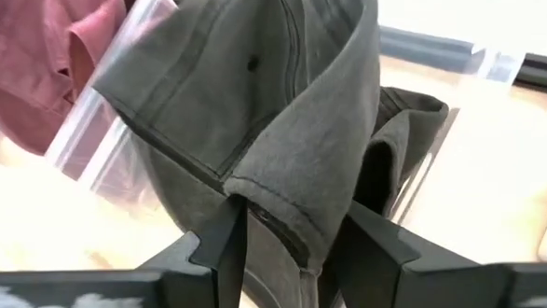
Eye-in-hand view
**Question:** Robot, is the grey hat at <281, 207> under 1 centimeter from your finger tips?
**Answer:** No.

